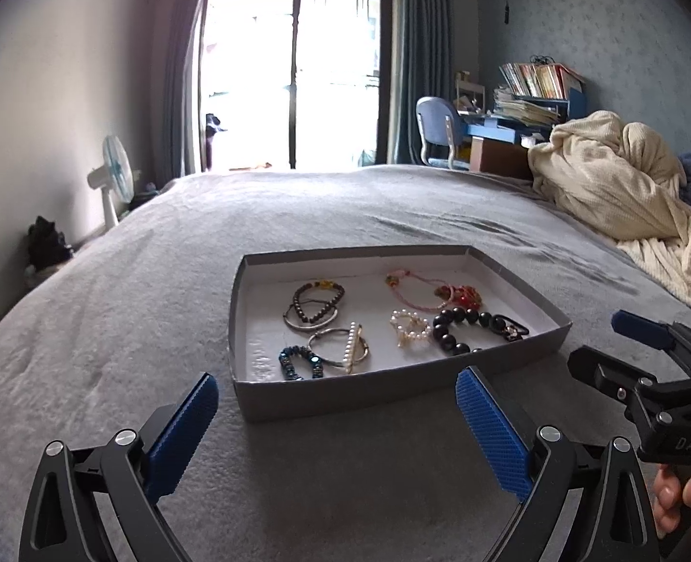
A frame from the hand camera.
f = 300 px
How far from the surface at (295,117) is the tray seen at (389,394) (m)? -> around 2.70 m
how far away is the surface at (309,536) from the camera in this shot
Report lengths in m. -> around 0.10 m
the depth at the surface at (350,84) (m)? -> around 2.26 m
